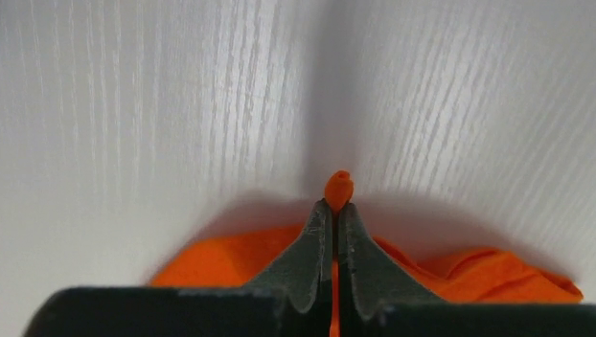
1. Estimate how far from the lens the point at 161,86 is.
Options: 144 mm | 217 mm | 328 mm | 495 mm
144 mm
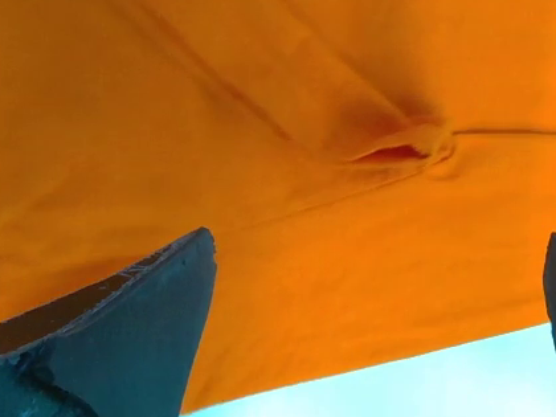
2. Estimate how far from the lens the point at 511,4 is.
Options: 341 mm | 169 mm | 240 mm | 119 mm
240 mm
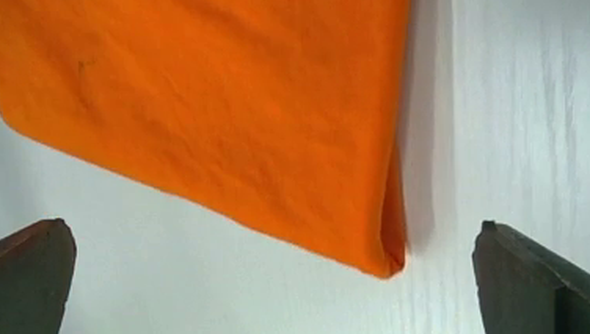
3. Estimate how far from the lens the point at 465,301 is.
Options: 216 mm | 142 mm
216 mm
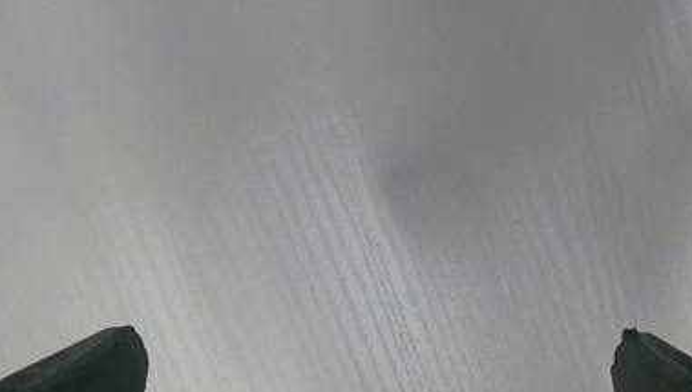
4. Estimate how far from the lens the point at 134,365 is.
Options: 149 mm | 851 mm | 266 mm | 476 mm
149 mm
